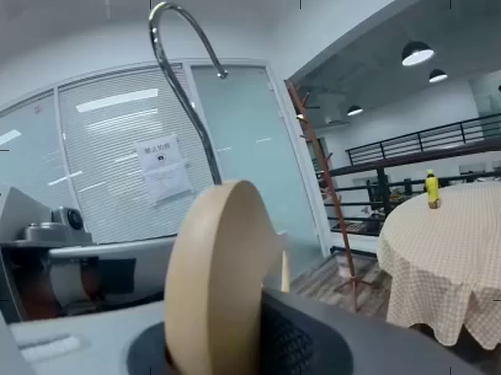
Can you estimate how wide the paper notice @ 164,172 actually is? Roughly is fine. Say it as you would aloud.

Thirty-five centimetres

